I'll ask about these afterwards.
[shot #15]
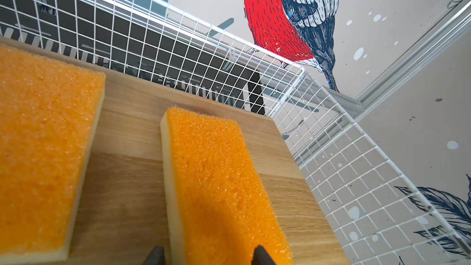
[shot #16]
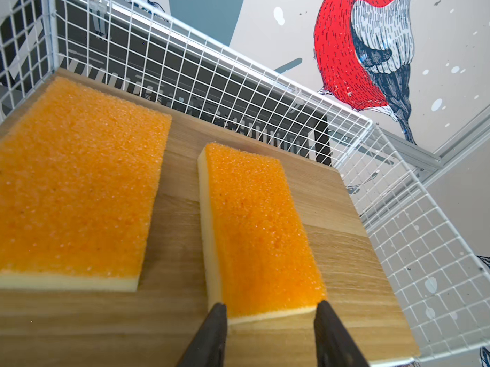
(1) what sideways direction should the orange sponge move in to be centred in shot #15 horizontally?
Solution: right
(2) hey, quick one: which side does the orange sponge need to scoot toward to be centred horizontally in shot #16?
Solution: right
